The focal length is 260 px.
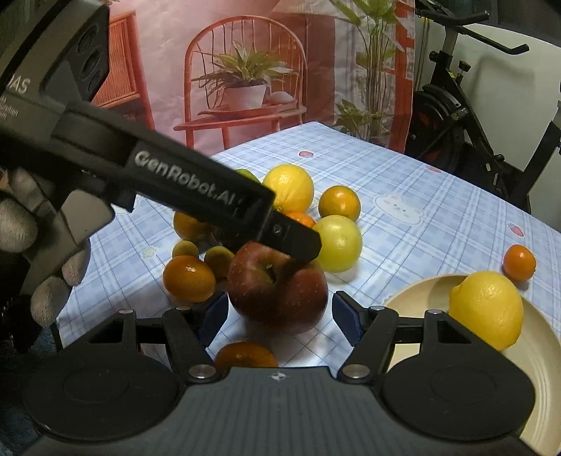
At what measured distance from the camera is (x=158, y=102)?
0.672m

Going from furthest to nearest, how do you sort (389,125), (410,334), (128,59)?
(389,125)
(128,59)
(410,334)

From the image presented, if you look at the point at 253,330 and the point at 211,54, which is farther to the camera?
the point at 211,54

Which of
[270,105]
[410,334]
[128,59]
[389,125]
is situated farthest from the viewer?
[389,125]

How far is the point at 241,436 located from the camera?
0.121 feet

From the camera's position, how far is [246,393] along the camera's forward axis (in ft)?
0.162

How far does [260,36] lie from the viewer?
25.25 inches

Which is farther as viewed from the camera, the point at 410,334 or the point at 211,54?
the point at 211,54

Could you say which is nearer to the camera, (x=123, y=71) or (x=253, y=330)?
(x=253, y=330)

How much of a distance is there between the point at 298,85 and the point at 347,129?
0.890 ft

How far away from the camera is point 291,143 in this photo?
1.471ft

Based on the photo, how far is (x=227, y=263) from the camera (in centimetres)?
20.5

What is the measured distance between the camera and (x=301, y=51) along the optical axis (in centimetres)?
70.5

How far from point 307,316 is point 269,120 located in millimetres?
830

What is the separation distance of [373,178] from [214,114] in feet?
2.036

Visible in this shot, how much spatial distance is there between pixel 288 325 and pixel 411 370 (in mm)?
79

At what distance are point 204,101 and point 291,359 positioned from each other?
31.20 inches

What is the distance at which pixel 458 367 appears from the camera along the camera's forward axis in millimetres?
49

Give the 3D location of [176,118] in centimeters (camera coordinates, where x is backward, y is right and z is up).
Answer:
(-72.7, -32.2, 36.4)

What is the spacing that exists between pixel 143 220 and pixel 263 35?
70.8cm

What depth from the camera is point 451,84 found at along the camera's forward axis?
2.559 ft

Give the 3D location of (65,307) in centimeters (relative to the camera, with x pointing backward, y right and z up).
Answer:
(-18.4, -20.7, -7.2)

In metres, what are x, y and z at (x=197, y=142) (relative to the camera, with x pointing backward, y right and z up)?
(-0.801, -0.270, 0.302)
